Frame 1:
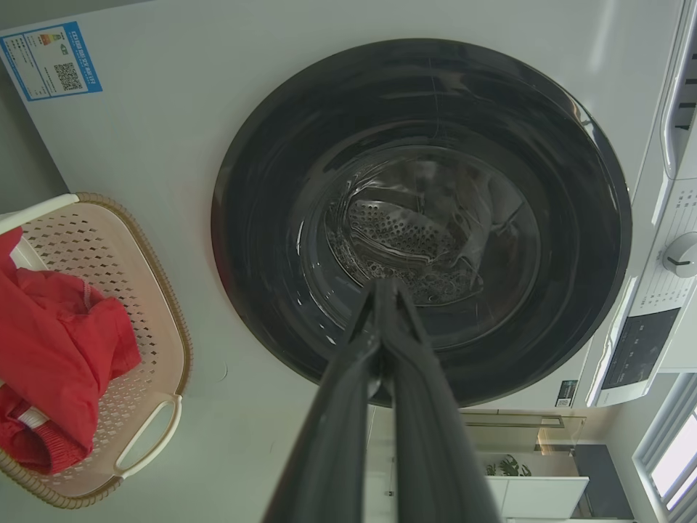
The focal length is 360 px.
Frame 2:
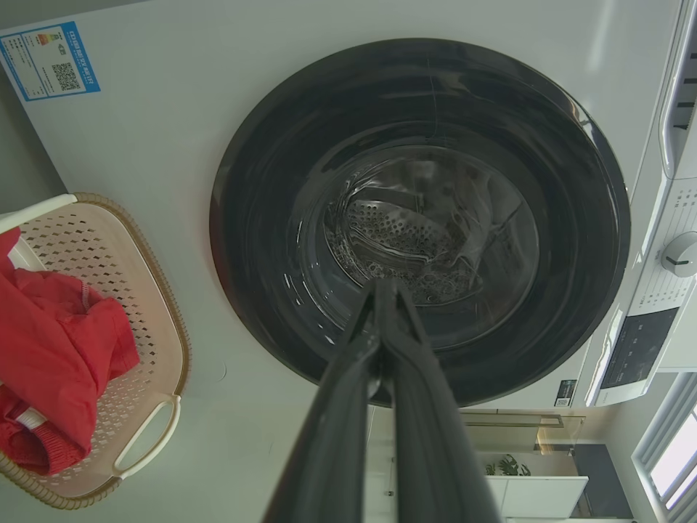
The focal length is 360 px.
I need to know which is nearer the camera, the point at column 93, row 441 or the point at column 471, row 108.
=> The point at column 471, row 108
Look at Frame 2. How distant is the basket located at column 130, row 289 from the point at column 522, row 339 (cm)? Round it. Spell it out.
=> Fifty-two centimetres
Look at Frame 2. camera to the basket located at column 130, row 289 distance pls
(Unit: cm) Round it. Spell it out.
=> Forty-eight centimetres
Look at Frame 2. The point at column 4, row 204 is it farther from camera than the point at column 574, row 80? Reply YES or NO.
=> YES
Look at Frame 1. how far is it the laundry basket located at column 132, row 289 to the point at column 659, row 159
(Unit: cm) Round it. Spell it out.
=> Sixty-five centimetres
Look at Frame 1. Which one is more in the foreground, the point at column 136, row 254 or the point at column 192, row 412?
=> The point at column 136, row 254
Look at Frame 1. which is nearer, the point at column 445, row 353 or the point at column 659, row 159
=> The point at column 659, row 159
